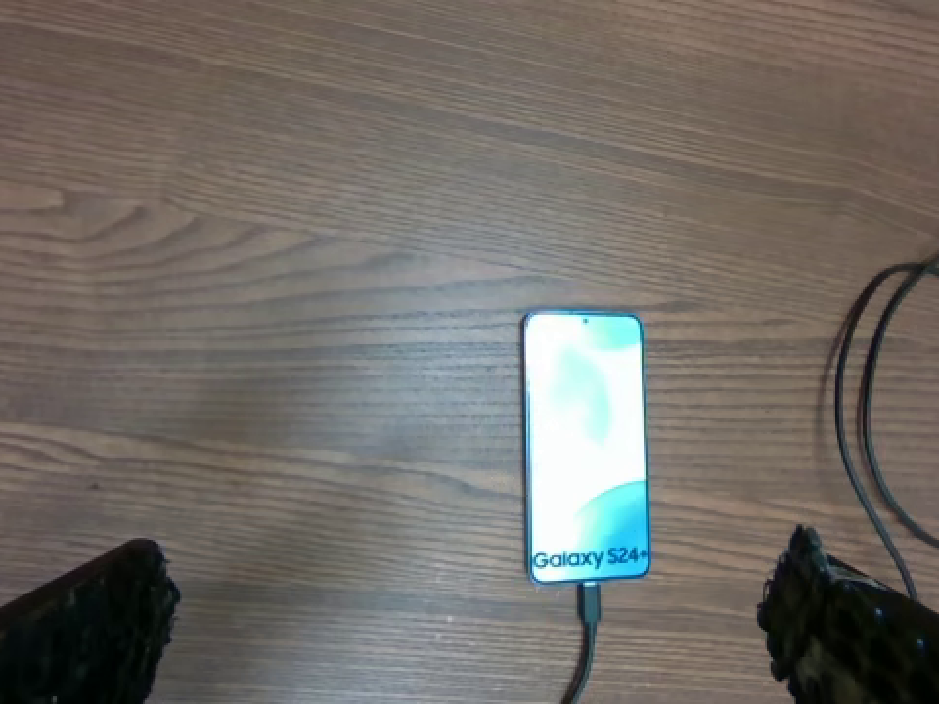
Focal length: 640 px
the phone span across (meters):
0.07
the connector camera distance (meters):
0.37
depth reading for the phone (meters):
0.37
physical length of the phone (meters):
0.16
